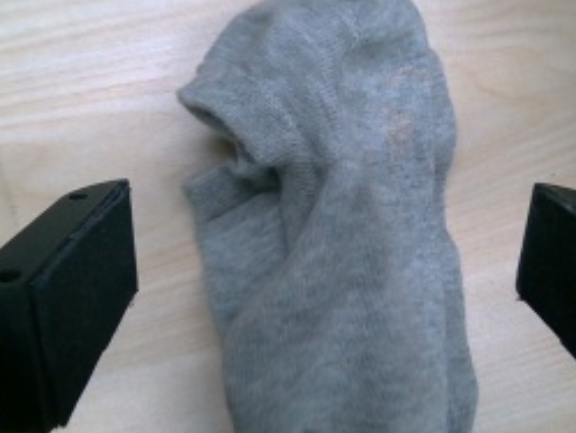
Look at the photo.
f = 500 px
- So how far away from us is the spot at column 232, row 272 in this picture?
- 5.8 inches.
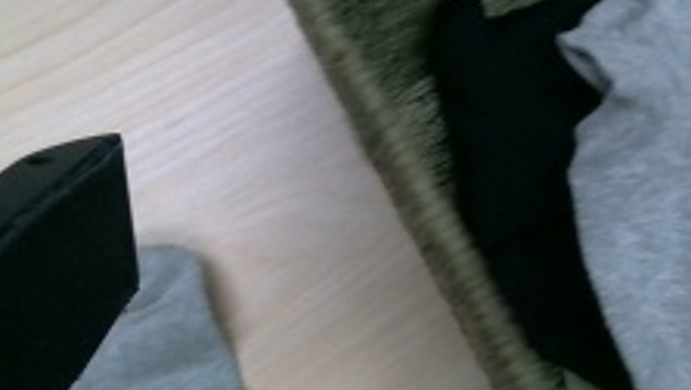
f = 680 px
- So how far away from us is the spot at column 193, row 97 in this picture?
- 10.6 inches.
